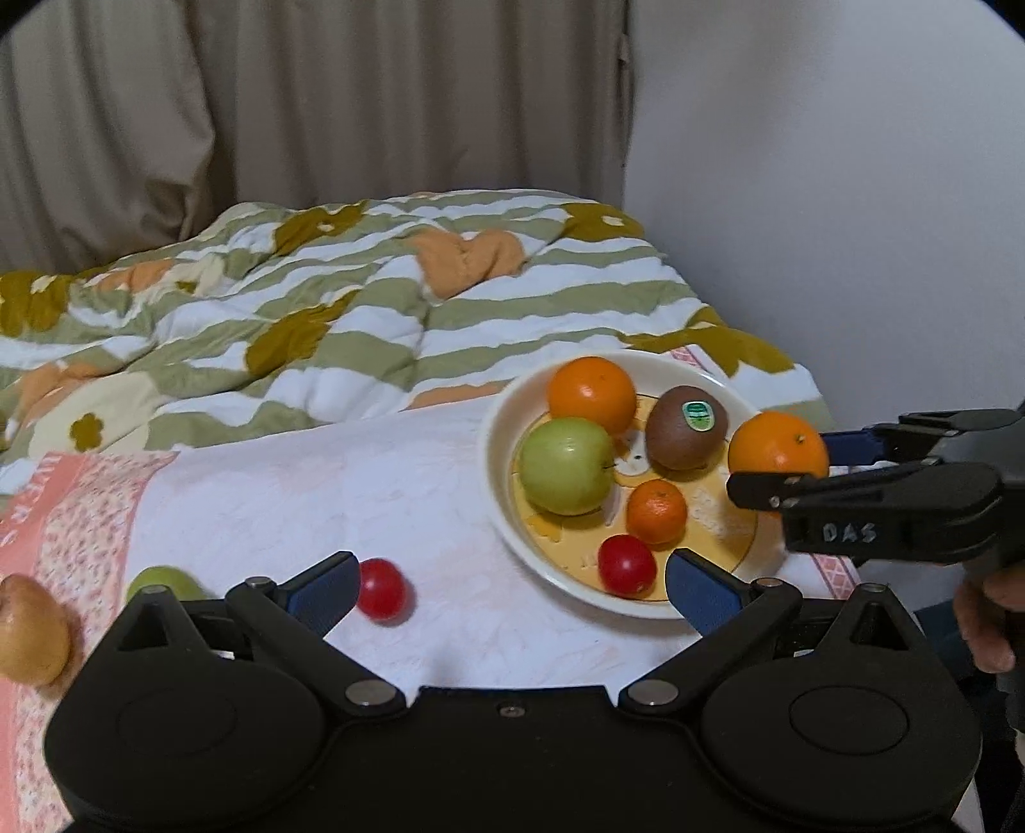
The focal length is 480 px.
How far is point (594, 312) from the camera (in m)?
0.747
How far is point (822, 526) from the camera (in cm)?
14.4
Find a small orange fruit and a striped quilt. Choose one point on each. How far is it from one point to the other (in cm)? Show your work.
Small orange fruit: at (592, 389), depth: about 29.0 cm
Striped quilt: at (282, 319), depth: about 72.9 cm
Difference in the image plane: about 47.8 cm
Depth difference = 72.9 - 29.0 = 43.9 cm
Distance = sqrt(difference in the image plane^2 + depth difference^2) = sqrt(47.8^2 + 43.9^2) = 64.9 cm
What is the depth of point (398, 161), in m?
1.140
